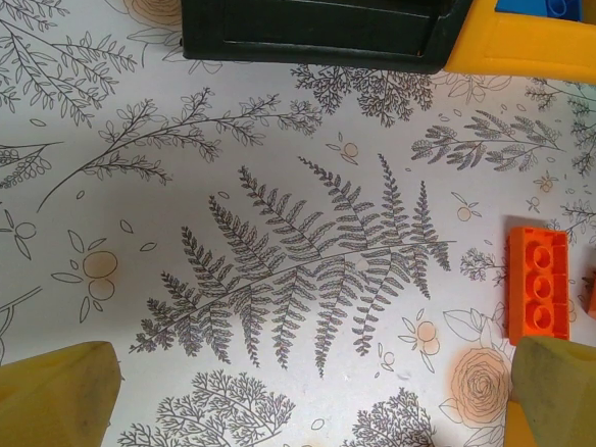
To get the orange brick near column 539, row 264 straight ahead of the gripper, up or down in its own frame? down
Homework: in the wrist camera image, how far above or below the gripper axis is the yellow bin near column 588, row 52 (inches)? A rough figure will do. 2 up
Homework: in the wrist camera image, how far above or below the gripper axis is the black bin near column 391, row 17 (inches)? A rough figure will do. 3 up
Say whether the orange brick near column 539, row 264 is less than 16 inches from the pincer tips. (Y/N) Y
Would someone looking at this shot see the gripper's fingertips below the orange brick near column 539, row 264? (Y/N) Y
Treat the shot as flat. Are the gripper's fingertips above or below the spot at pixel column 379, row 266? below
